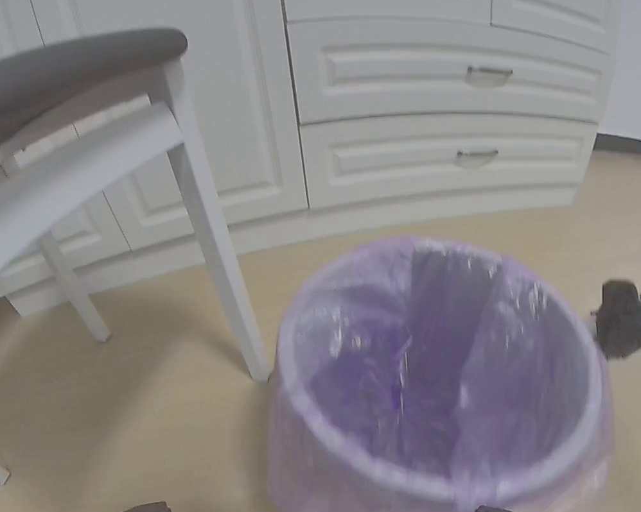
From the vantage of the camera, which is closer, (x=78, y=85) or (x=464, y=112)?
(x=78, y=85)

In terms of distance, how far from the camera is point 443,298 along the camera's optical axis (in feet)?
1.011

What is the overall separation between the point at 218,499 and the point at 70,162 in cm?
38.7

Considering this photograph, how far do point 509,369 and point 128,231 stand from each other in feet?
2.373

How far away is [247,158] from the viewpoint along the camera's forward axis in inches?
25.83

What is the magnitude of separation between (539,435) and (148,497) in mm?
456

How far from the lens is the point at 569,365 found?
0.676ft

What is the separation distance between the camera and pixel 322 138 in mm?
667

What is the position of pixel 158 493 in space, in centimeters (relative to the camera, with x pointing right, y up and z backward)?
(-21.8, -29.7, -33.2)

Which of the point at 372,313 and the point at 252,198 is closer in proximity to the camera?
the point at 372,313

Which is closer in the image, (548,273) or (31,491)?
(31,491)

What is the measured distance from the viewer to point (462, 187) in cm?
78.9

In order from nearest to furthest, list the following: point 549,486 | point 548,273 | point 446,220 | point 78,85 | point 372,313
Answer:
1. point 549,486
2. point 78,85
3. point 372,313
4. point 548,273
5. point 446,220

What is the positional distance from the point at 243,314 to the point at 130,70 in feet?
0.935

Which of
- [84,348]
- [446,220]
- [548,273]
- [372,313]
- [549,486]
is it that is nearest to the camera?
[549,486]

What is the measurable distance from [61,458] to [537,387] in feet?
2.110

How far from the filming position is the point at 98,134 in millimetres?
204

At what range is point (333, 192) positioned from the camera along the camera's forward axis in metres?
0.736

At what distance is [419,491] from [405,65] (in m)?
0.690

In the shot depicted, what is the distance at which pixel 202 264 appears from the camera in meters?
0.763

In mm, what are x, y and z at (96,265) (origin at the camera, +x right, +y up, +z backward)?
(-515, 4, -689)

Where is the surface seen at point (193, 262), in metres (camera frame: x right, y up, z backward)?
(-0.294, -0.007, -0.757)

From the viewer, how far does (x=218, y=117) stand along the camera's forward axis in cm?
60.2
